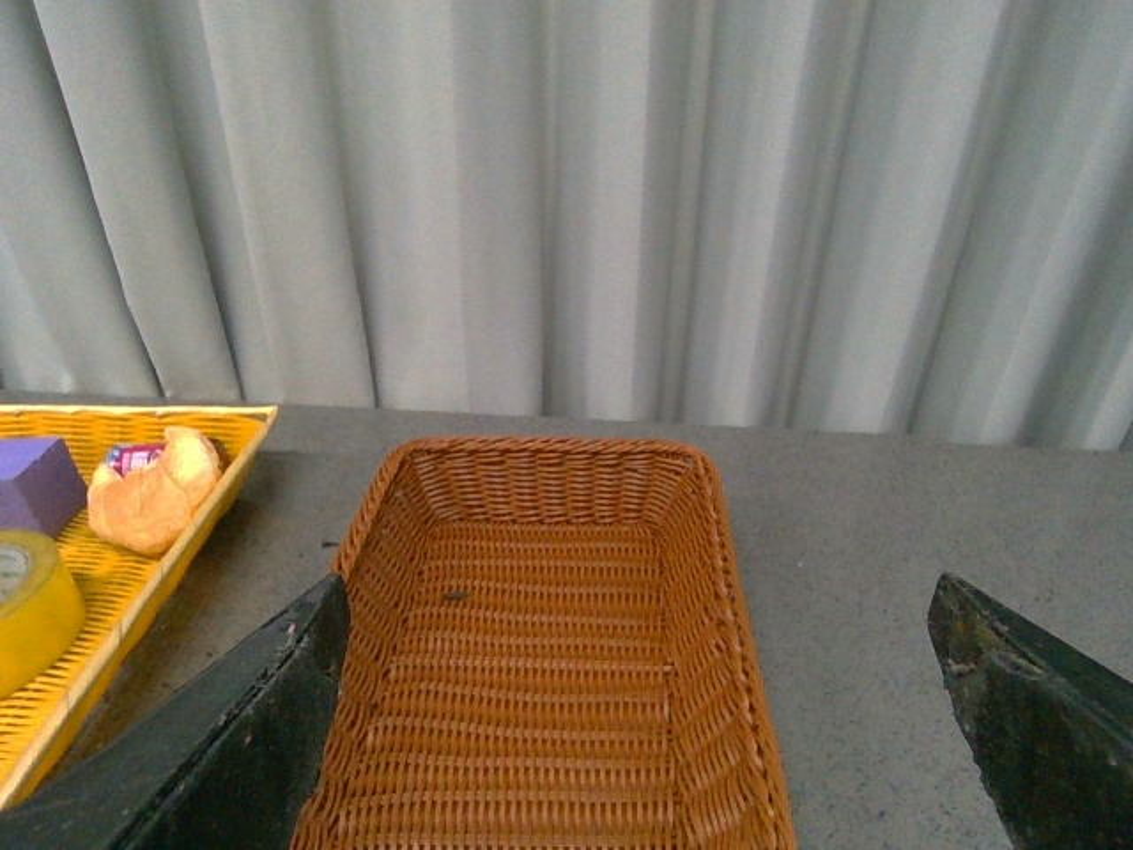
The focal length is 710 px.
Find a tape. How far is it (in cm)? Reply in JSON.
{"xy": [41, 601], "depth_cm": 41.9}
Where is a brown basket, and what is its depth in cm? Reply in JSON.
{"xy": [553, 686], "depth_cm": 41.1}
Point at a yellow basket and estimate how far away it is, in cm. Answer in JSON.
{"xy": [92, 663], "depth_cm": 37.5}
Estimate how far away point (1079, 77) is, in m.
0.536
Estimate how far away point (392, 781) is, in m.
0.358
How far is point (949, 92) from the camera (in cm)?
54.0
